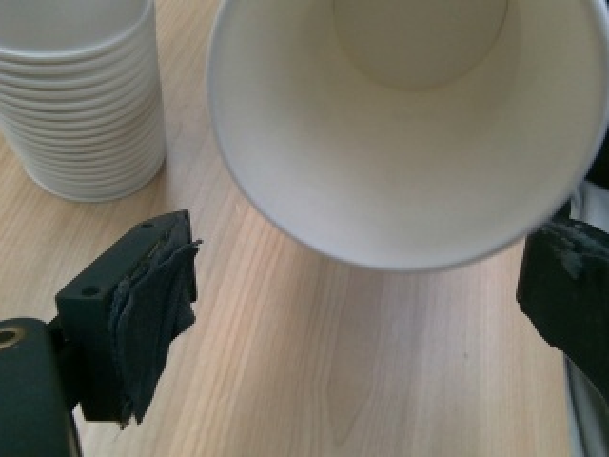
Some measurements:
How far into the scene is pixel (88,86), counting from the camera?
15.2cm.
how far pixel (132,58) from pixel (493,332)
22.7cm
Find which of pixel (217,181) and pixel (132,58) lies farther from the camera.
Looks like pixel (217,181).
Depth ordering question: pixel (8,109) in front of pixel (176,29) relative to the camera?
Yes
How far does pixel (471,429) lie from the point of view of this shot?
About 20.5cm.
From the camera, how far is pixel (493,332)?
I'd estimate 23.3cm.
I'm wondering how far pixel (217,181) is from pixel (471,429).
About 18.8cm, straight-line.
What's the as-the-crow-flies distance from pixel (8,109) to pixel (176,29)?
That's roughly 15.7cm.
